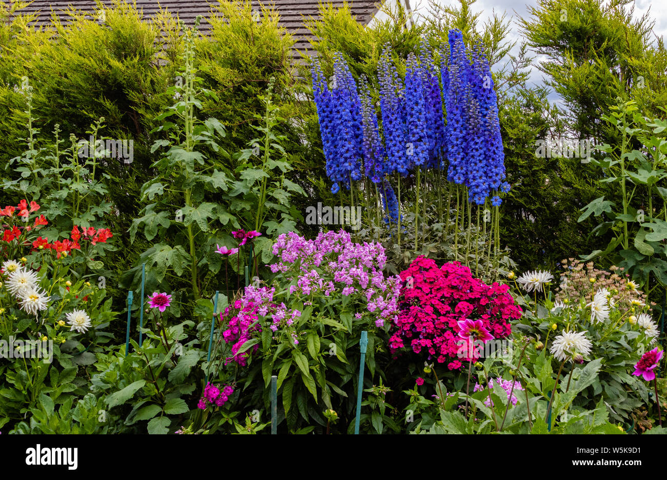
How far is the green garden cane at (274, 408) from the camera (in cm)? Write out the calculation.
Opposite edges: (274, 375), (273, 434)
Actual size ≈ 21.6 cm
Apparent size = √((274 − 273)² + (434 − 375)²) = 59 px
Focal length ≈ 480 px
Depth = focal length × actual size ÷ apparent size = 480 × 21.6 ÷ 59 = 175.7 cm
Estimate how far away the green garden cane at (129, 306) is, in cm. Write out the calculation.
Opposite edges: (131, 290), (125, 355)
Actual size ≈ 35.2 cm
Apparent size = √((131 − 125)² + (355 − 290)²) = 65 px
Depth = focal length × actual size ÷ apparent size = 480 × 35.2 ÷ 65 = 259.9 cm
